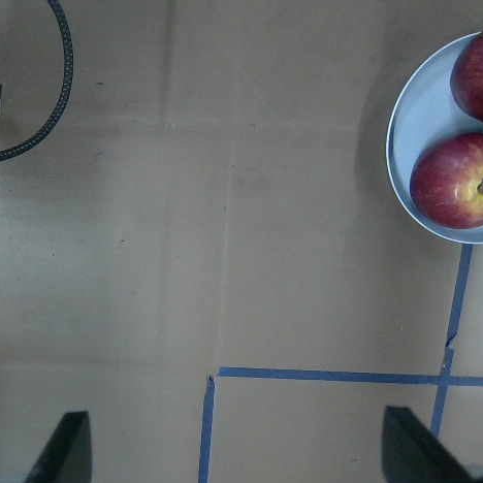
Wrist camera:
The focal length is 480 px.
### Sideways and up-down adjustment to point the claw at the dark apple near (x=465, y=178)? Roughly is fine.
8 inches to the right and 4 inches up

### 11 inches forward along the gripper axis — would that still leave it short of the dark apple near (x=465, y=178)? Yes or no?
no

